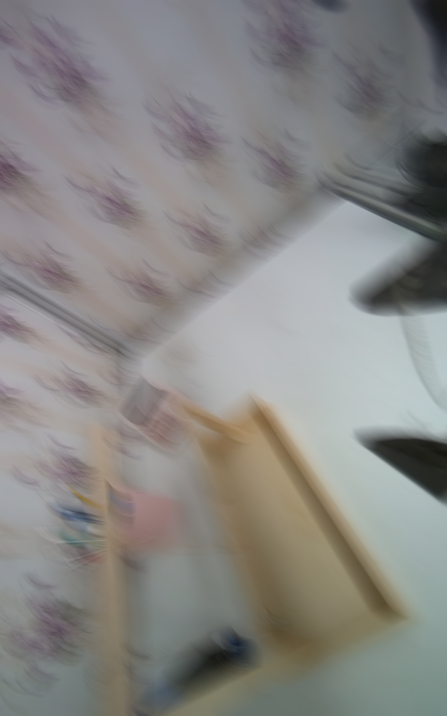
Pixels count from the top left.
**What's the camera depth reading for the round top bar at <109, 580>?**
7.6 inches

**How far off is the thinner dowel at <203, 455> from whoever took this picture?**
12.8 inches

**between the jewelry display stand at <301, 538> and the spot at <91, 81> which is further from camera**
the spot at <91, 81>

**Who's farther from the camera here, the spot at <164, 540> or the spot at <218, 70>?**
the spot at <218, 70>

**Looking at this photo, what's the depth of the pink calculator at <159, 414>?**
23.9 inches

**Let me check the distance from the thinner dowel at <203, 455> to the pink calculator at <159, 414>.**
11.9 inches

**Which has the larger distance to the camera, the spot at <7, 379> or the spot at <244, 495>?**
the spot at <7, 379>

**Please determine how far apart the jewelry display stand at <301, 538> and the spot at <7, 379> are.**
23.0 inches

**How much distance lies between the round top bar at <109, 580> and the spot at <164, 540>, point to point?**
11.5 inches

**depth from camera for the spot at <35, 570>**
15.1 inches

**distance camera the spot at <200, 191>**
26.6 inches

